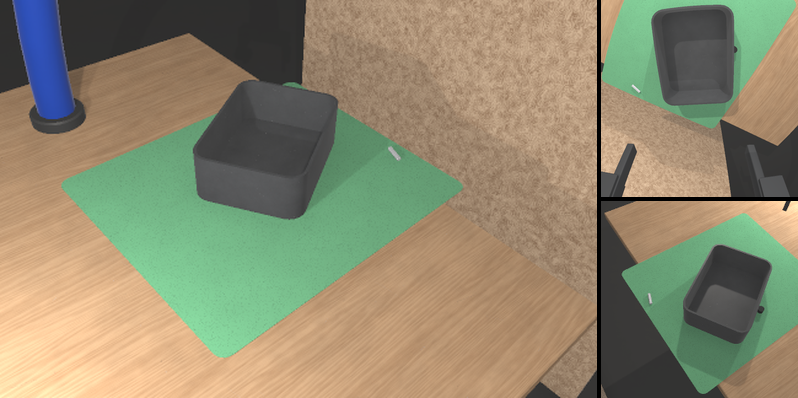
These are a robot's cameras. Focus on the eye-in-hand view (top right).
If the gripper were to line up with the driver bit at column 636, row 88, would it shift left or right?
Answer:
left
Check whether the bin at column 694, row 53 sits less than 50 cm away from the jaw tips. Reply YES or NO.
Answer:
YES
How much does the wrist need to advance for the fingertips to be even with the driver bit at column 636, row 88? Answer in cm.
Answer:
about 32.7 cm
